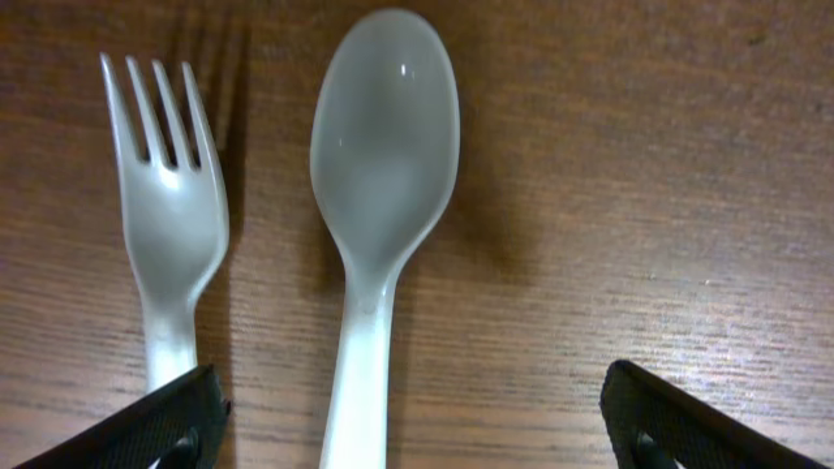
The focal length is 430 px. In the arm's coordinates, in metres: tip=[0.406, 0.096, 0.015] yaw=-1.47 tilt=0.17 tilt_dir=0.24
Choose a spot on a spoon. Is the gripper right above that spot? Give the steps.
Spoon: pixel (386, 124)
Going straight down, the gripper lands at: (418, 332)
Error right in the image ~ -0.007 m
Error up in the image ~ 0.057 m
Image right, in the arm's axes = (cos(yaw), sin(yaw)) = (cos(-1.47), sin(-1.47)) = (0.101, -0.995)
Image up, in the arm's axes = (-sin(yaw), cos(yaw)) = (0.995, 0.101)
Move = error right * image right + error up * image up = -0.007 * (0.101, -0.995) + 0.057 * (0.995, 0.101) = (0.056, 0.013) m
Goal = tip + move = (0.406, 0.096) + (0.056, 0.013) = (0.462, 0.109) m
Distance to move = sqrt(0.056**2 + 0.013**2) = 0.057 m
Lined up (within 0.02 m)? 0.057 >= 0.02, so no
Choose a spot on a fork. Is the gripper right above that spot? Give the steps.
Fork: pixel (175, 209)
Going straight down, the gripper lands at: (418, 332)
Error right in the image ~ -0.060 m
Error up in the image ~ 0.036 m
Image right, in the arm's axes = (cos(yaw), sin(yaw)) = (cos(-1.47), sin(-1.47)) = (0.101, -0.995)
Image up, in the arm's axes = (-sin(yaw), cos(yaw)) = (0.995, 0.101)
Move = error right * image right + error up * image up = -0.060 * (0.101, -0.995) + 0.036 * (0.995, 0.101) = (0.030, 0.063) m
Goal = tip + move = (0.406, 0.096) + (0.030, 0.063) = (0.436, 0.159) m
Distance to move = sqrt(0.030**2 + 0.063**2) = 0.070 m
Lined up (within 0.02 m)? 0.070 >= 0.02, so no
